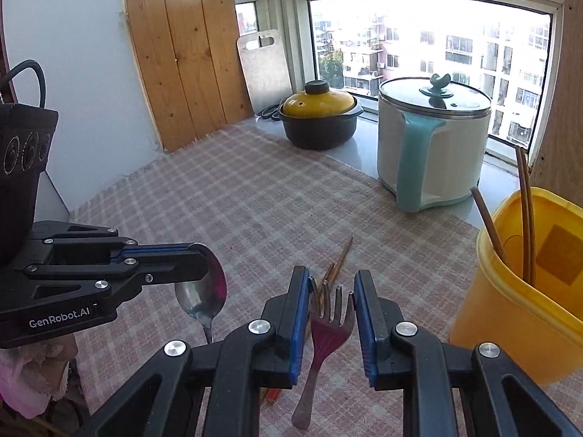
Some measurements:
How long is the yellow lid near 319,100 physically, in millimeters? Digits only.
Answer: 136
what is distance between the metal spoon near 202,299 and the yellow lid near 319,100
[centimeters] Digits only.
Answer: 43.5
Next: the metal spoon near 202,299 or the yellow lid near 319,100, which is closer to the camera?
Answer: metal spoon
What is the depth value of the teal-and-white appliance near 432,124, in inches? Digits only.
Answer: 11.5
